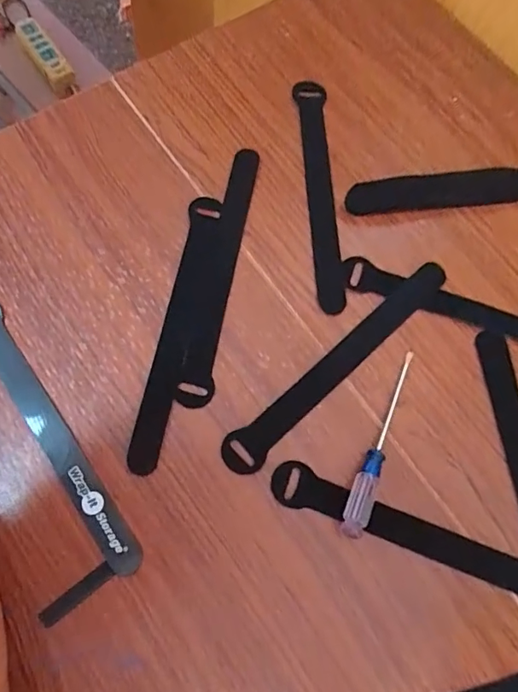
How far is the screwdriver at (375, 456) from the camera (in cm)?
29.8
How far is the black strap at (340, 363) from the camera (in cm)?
31.8
